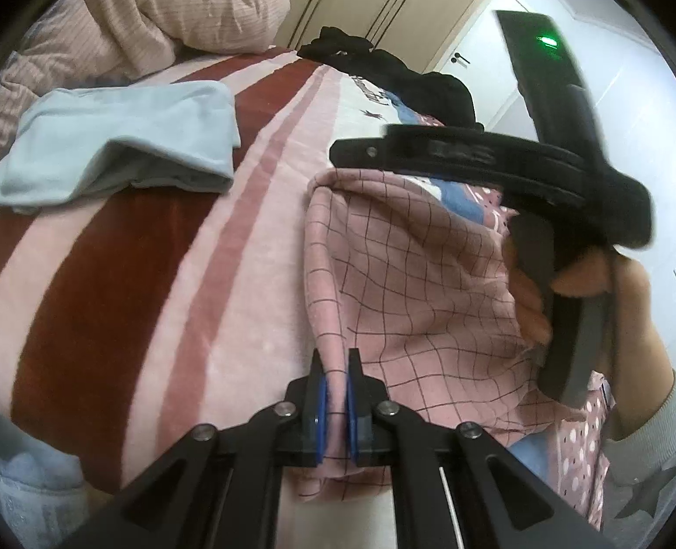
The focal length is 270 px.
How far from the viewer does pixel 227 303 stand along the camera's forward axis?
12.3 centimetres

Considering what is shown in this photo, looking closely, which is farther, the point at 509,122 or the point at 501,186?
the point at 509,122

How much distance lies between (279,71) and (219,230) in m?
0.514

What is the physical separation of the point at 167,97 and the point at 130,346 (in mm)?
226

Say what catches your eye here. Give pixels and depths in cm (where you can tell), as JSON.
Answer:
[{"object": "striped blanket", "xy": [119, 277], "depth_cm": 10.2}, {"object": "folded light blue garment", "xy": [119, 137]}]

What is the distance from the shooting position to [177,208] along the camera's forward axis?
0.465 feet

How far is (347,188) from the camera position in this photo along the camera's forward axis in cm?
17.0

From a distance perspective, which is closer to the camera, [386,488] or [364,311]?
[386,488]

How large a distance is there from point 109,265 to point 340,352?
12.7cm

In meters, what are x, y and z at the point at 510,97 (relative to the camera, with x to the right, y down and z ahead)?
(1.701, -1.784, 1.793)

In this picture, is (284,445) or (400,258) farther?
(400,258)

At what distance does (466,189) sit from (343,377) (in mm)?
402

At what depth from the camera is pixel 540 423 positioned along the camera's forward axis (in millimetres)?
131

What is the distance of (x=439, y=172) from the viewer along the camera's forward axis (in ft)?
0.323

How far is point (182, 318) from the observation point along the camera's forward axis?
108 millimetres

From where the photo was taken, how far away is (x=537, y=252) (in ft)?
0.356

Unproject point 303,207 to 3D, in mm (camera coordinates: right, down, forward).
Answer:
(-25, -49, 190)

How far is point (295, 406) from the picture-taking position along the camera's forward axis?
79 millimetres
